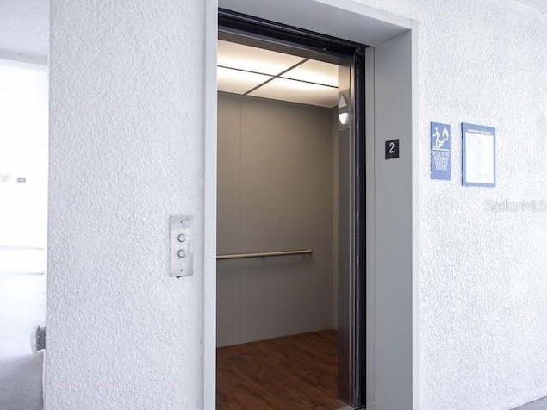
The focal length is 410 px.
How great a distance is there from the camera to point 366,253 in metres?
2.27

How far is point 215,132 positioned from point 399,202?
102 cm

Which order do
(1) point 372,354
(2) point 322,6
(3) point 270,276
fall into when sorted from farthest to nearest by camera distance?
1. (3) point 270,276
2. (1) point 372,354
3. (2) point 322,6

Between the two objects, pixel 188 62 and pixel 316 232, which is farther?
pixel 316 232

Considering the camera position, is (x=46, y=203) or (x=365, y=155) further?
(x=365, y=155)

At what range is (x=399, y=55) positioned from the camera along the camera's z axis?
2113 millimetres

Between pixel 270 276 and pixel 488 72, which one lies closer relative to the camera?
pixel 488 72

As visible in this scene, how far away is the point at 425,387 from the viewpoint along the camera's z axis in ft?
6.87

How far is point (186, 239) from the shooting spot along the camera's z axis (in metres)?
1.54

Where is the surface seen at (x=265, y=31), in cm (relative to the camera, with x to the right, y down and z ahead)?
(-4, -83, 198)

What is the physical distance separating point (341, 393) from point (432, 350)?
2.14 ft

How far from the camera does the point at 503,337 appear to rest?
95.8 inches

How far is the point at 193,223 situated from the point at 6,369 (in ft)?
2.53

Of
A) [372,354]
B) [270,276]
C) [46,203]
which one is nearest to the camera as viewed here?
[46,203]

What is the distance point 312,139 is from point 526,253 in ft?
7.84

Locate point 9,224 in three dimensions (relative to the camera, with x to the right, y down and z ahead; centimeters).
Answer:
(-87, 6, 135)

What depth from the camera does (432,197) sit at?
2136 millimetres

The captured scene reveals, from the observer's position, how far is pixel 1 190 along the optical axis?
1.33 m

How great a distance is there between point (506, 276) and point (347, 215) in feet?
3.37

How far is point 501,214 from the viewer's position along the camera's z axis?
2438mm

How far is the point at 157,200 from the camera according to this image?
1.50 meters

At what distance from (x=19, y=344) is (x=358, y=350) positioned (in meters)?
1.64

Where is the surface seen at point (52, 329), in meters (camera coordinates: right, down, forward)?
(-0.71, 0.40, 1.32)
